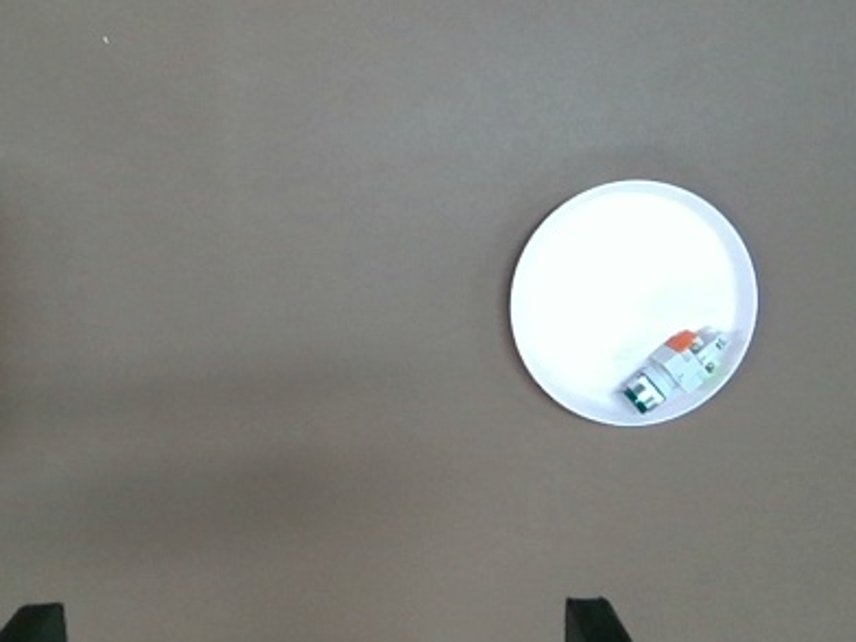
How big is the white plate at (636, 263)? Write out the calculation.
Real size ≈ 18.5 cm
Opposite edges: (512, 303), (756, 303)
Size in the image = 756 − 512 = 244 px
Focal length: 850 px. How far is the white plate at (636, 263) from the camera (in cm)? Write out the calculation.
Distance = focal length × real size / size in the image = 850 × 18.5 / 244 = 64.4 cm
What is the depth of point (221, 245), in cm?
65.1
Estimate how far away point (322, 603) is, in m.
0.679
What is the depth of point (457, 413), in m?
0.661
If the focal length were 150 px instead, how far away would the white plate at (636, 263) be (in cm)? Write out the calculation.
Distance = focal length × real size / size in the image = 150 × 18.5 / 244 = 11.4 cm
